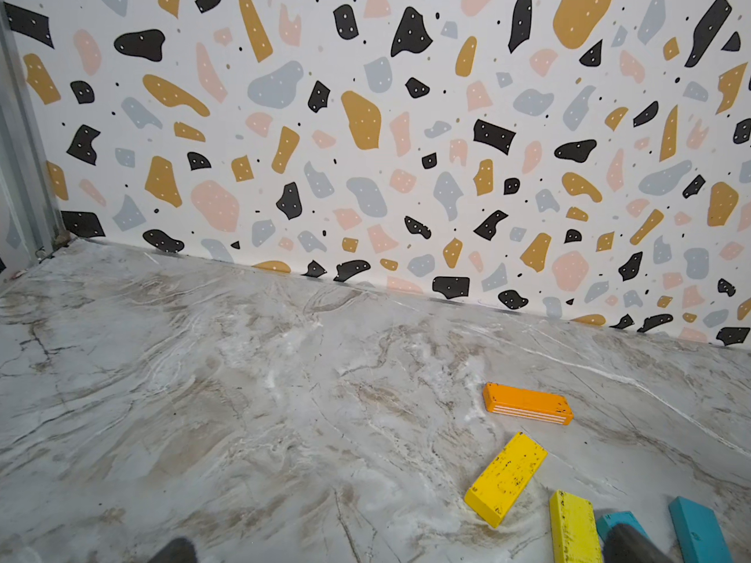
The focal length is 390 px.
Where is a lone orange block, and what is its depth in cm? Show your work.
Position in the image: (528, 402)
Opposite edges: (483, 396), (571, 411)
Size in pixels = sqrt((571 - 483)^2 + (411 - 396)^2) = 89 px
Real size: about 9.1 cm
Distance = focal length * real size / size in pixels = 390 * 9.1 / 89 = 39.9 cm
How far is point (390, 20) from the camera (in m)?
0.402
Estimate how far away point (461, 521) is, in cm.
29.0
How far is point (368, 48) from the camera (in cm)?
41.4
